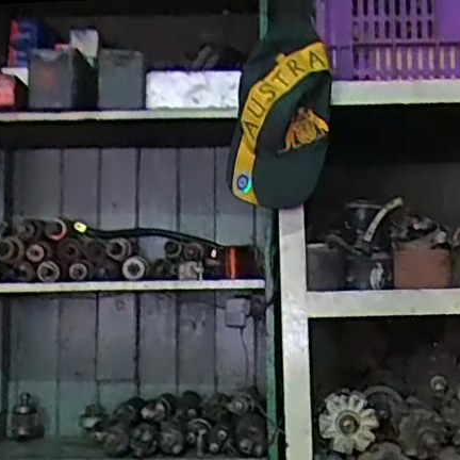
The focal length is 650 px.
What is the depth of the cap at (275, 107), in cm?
95.3
